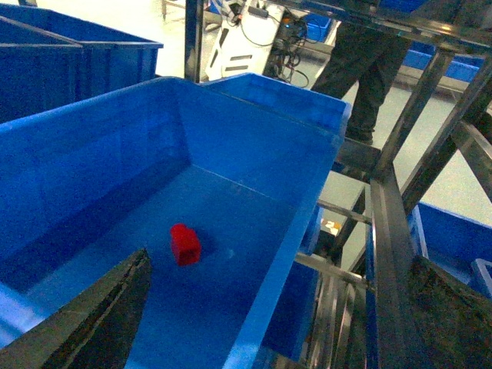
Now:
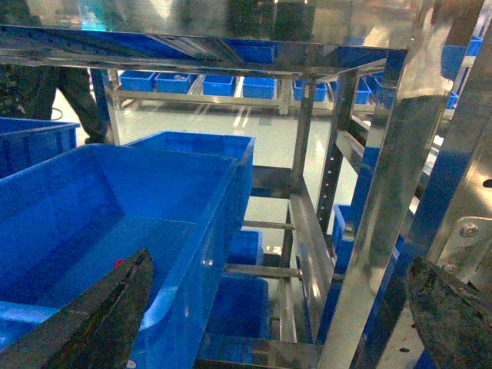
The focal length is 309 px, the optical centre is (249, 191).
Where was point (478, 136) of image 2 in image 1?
out of view
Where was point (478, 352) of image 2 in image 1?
on the gripper
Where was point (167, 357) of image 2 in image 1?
out of view
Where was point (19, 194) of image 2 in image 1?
[87, 125]
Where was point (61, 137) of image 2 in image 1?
[142, 57]
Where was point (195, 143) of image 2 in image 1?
[280, 95]
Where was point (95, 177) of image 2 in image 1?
[170, 116]
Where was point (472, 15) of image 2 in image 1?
out of view
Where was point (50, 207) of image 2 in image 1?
[117, 143]
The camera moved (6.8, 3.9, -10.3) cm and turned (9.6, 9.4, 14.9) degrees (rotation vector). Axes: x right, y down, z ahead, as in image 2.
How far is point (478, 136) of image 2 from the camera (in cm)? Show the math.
Same point in image 1: out of view, so can't triangulate
Depth ≈ 25.1 cm
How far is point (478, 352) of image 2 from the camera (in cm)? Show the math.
Same point in image 1: it moves with the camera, so can't triangulate
Depth ≈ 7.2 cm
